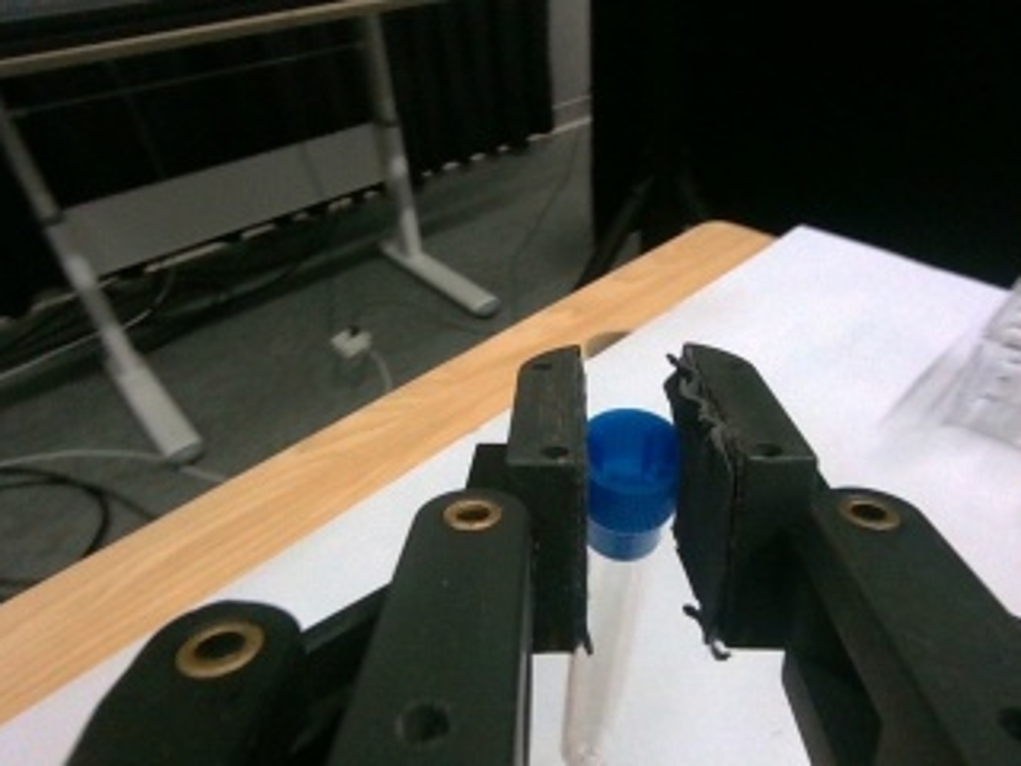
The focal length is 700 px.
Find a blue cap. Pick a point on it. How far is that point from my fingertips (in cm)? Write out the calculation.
Where the fingertips would meet: at (623, 430), depth ≈ 11.4 cm
Blue cap: at (633, 438), depth ≈ 9.8 cm
Forward = object depth − fingertip depth = 9.8 − 11.4 = -1.6 cm
Right of the fingertips ≈ 0.0 cm
Down from the fingertips ≈ 0.0 cm
Distance = √(forward² + right² + down²) = √((-1.6)² + 0.0² + 0.0²) = 1.6 cm
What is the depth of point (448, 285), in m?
1.769
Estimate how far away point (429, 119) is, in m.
2.292
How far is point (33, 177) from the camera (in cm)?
125.9
